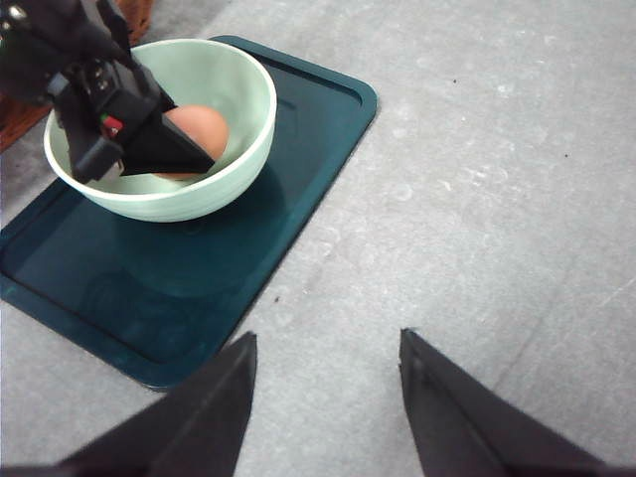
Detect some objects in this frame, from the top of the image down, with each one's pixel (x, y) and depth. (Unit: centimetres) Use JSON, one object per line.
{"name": "light green bowl", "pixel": [221, 77], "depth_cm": 29.4}
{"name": "brown wicker basket", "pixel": [16, 117], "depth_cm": 31.4}
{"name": "dark green tray", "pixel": [153, 301], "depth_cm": 26.5}

